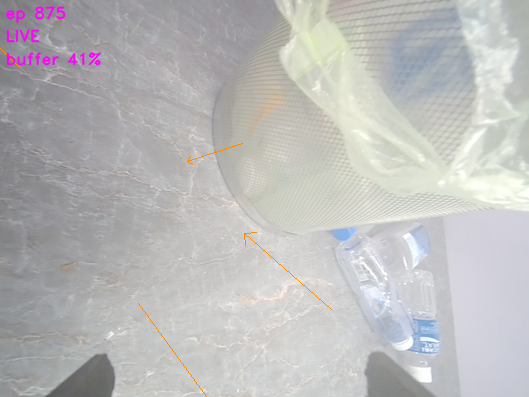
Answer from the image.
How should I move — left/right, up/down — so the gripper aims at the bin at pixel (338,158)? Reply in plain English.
Needs 8.0 cm to the right and 4.3 cm up to point at the bin at pixel (338,158).
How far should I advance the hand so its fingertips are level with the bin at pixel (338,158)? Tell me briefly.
Still 13.1 cm.
